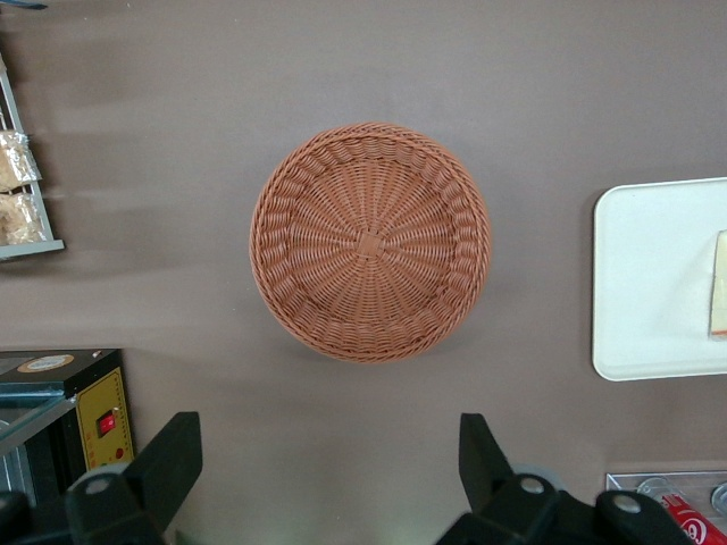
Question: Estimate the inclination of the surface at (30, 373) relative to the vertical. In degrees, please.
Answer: 1

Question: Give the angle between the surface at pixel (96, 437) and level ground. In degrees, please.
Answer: 90

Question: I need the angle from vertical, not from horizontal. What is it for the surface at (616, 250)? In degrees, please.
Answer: 89

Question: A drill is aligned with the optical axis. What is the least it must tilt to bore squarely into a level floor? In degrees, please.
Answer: 10

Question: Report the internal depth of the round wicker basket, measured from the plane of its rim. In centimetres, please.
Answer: 4.5

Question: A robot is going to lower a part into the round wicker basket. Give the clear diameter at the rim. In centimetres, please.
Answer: 27.4

